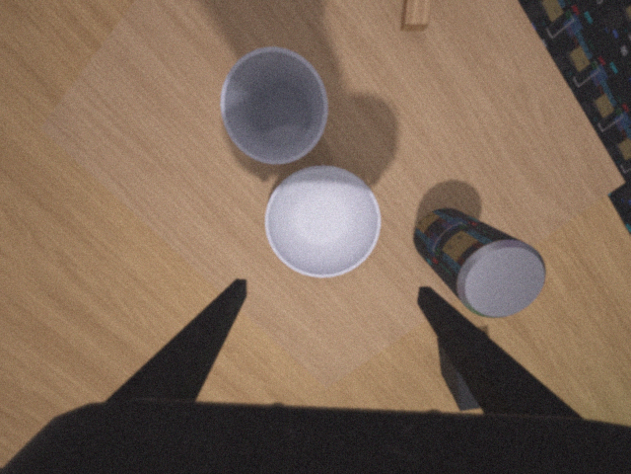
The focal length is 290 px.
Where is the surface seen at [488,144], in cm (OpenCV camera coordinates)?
(18.1, -9.7, 30.4)

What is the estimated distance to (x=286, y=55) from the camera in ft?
0.717

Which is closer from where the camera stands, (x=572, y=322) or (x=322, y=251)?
(x=322, y=251)

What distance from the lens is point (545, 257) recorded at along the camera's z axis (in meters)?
0.341

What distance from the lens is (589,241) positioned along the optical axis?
33.4cm

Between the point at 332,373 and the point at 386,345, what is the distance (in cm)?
8.5

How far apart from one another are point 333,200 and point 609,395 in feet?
1.541

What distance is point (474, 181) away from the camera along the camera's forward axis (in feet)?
1.036

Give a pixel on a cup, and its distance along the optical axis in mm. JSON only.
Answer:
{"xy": [274, 105], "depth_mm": 294}

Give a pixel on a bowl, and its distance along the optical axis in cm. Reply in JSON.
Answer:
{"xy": [322, 221], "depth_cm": 32.9}

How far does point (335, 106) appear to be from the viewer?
296mm

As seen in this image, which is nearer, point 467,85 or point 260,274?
point 467,85

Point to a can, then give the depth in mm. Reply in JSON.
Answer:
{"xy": [480, 263], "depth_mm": 214}

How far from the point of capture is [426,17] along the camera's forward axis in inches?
10.08

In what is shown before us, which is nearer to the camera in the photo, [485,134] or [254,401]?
[485,134]

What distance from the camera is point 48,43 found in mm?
286

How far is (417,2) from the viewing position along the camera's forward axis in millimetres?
253

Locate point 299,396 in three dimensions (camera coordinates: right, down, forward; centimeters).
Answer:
(-2.3, 22.7, 41.3)

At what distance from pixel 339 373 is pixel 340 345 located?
47 mm

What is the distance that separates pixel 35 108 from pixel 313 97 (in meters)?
0.295
